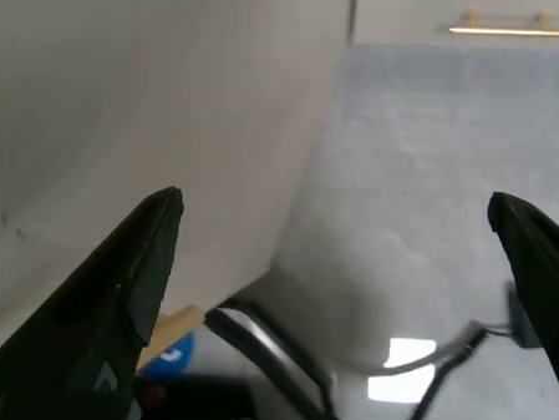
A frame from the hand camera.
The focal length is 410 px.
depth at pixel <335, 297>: 75.4 cm
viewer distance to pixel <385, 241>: 74.6 cm
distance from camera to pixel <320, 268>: 76.0 cm
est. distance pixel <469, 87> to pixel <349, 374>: 58.1 cm
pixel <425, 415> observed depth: 72.3 cm
